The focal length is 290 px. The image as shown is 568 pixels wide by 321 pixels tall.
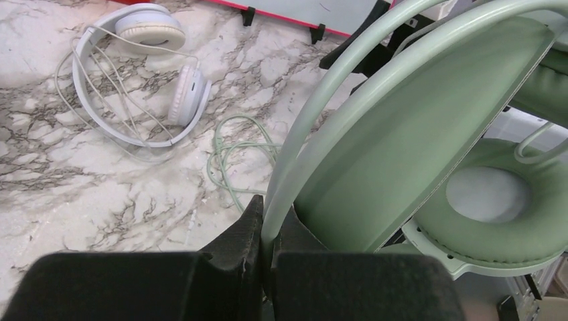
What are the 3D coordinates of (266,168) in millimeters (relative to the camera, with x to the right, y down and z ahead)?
(-36, 9, 521)

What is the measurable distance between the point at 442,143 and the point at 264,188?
42.5cm

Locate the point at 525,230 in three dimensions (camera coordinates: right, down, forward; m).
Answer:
(0.148, 0.041, 0.178)

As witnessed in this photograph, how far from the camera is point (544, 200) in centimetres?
18.2

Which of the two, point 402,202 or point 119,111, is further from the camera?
point 119,111

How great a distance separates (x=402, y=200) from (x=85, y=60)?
18.31 inches

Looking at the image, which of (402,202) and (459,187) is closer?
(402,202)

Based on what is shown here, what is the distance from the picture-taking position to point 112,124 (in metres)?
0.416

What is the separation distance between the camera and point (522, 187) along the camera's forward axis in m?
0.195

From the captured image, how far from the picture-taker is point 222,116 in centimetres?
49.7

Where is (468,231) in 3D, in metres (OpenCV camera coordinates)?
(0.119, 0.044, 0.189)

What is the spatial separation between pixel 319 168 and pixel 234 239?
5.0 cm

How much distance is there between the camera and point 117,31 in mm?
391

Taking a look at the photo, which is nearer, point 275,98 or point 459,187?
point 459,187

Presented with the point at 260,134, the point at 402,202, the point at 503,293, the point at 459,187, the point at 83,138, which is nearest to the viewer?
the point at 402,202

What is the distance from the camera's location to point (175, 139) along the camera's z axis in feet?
1.370

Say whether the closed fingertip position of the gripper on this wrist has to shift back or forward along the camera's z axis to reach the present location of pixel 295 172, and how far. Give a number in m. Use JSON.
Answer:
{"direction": "back", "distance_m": 0.059}

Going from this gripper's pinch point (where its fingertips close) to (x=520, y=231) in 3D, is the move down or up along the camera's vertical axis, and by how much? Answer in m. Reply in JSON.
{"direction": "down", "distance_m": 0.023}

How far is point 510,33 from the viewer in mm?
101

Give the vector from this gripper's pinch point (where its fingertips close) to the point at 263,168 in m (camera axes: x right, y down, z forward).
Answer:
(-0.034, -0.010, 0.369)

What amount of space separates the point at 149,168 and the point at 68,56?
0.189 m

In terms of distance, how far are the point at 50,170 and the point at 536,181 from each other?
0.511 metres

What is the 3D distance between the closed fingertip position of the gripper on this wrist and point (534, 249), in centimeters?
16.0

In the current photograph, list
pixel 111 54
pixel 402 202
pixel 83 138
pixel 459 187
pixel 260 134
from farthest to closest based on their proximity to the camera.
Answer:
pixel 260 134, pixel 111 54, pixel 83 138, pixel 459 187, pixel 402 202

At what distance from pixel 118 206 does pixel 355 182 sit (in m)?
0.399

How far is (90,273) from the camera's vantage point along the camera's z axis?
0.105 feet

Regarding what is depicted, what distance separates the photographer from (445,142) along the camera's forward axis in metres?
0.102
